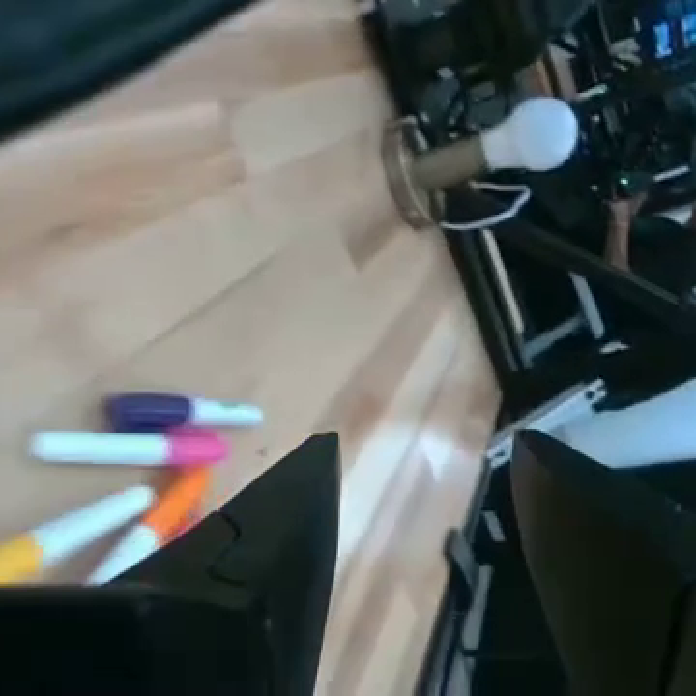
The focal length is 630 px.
Question: Estimate the camera's range to the pink plastic marker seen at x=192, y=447.
Answer: 25.5 centimetres.

Question: Compute the lateral displacement of the pink plastic marker from the center of the fingertips.
Answer: Left by 8.5 centimetres.

